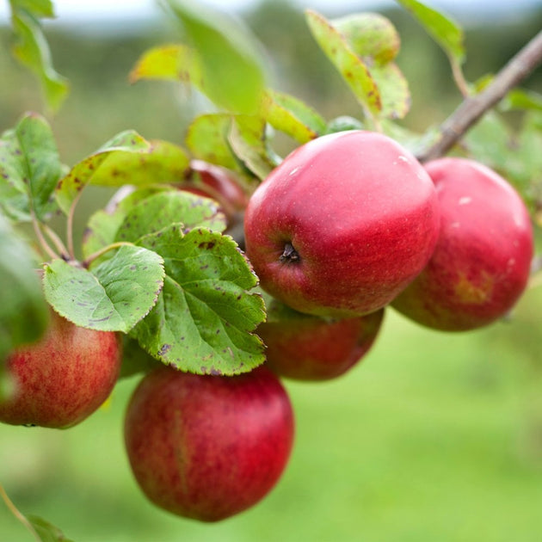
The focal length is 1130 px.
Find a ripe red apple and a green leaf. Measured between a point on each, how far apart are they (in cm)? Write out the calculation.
Ripe red apple: pixel (342, 224), depth ≈ 41.4 cm
Green leaf: pixel (203, 304), depth ≈ 40.8 cm
Offset across the image ≈ 5.9 cm
Depth offset = 41.4 - 40.8 = 0.6 cm
Straight-line distance = sqrt(offset across the image^2 + depth offset^2) = sqrt(5.9^2 + 0.6^2) = 5.9 cm
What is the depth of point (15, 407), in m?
0.390
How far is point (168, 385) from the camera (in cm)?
48.0
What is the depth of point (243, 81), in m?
0.269
